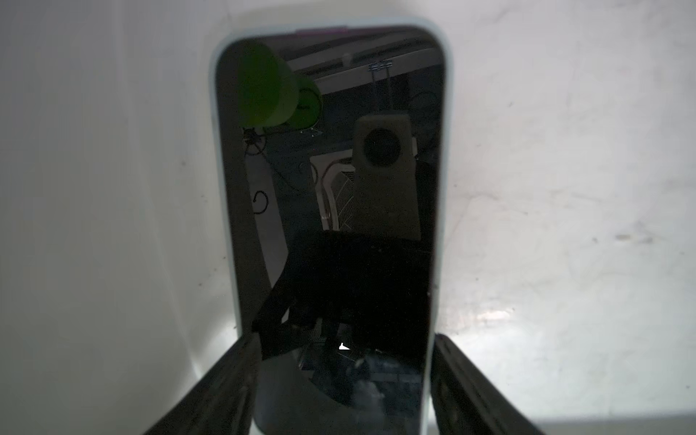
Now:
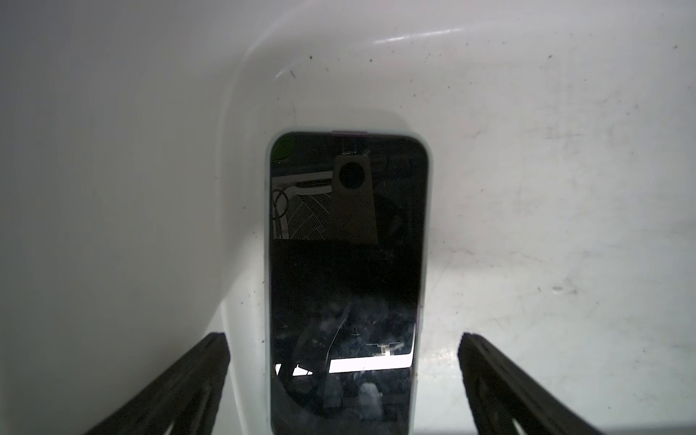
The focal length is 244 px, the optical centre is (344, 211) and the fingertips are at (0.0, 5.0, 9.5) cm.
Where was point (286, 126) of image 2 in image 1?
[226, 34]
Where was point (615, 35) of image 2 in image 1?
out of view
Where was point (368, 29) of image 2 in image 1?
out of view
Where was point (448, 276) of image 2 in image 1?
[463, 232]
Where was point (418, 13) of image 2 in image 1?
out of view
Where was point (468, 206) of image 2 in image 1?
[491, 131]
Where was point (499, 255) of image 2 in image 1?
[536, 197]
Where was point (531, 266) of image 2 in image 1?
[584, 210]
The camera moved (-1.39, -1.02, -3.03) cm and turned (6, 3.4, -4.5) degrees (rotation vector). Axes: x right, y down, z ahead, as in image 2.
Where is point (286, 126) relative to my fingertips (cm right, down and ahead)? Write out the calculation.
Same point in image 1: (226, 34)
Lens distortion: small
With the camera's turn undone = (226, 34) rotated by (-6, -3.4, 4.5) degrees = (229, 57)
Disparity in y = 57 - 126 = -69 px
Pixels from centre = 57 - 211 = -154 px
Depth = (focal length * move down - pixels from centre * move ahead) / disparity = (244 * (-1.02) - (-154) * (-3.03)) / (-69) = (-248.88 - 466.62) / (-69) = -715.5 / (-69) = 10.4 cm
Right of the camera ≈ -2.5 cm
Down from the camera ≈ -3.4 cm
From the fingertips = (right, down, depth) - fingertips = (-2.5, -3.4, 10.4) - (0.0, 5.0, 9.5) = (-2.5, -8.4, 0.9) cm
Between the fingers? no
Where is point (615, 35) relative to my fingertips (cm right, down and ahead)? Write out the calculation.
Same point in image 1: out of view, so can't triangulate
Depth by eye ≈ 10.3 cm
Right of the camera ≈ 11.5 cm
Down from the camera ≈ -7.0 cm
From the fingertips = (right, down, depth) - fingertips = (11.5, -7.0, 10.3) - (0.0, 5.0, 9.5) = (11.5, -12.0, 0.8) cm
Between the fingers? no
